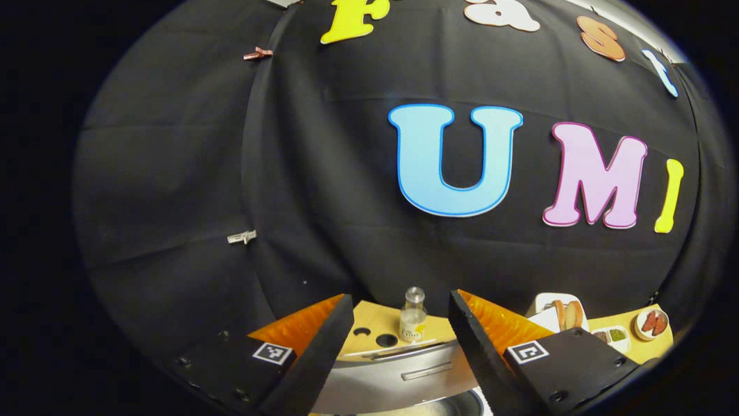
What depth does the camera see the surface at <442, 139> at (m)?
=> 0.468
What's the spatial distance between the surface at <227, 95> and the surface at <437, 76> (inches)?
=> 25.2
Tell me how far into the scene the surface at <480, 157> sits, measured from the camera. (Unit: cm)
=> 44.6
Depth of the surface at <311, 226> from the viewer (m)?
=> 0.658
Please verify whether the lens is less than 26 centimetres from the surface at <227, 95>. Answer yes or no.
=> No
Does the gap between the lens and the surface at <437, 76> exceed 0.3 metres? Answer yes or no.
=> Yes
